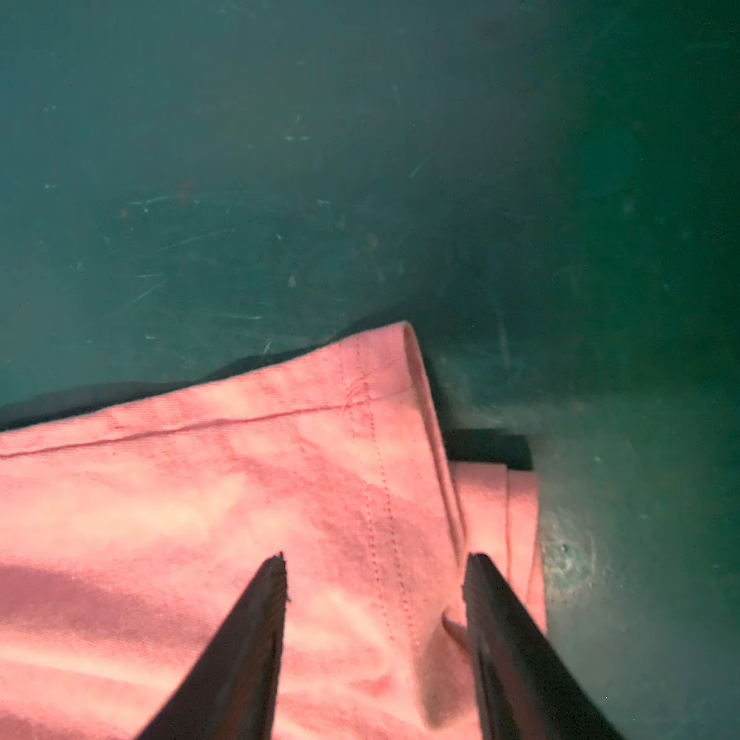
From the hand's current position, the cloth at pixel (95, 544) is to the left.
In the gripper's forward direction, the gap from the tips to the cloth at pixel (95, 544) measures 0.046 meters.
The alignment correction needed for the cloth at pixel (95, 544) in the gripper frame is 0.098 meters left and 0.041 meters down.
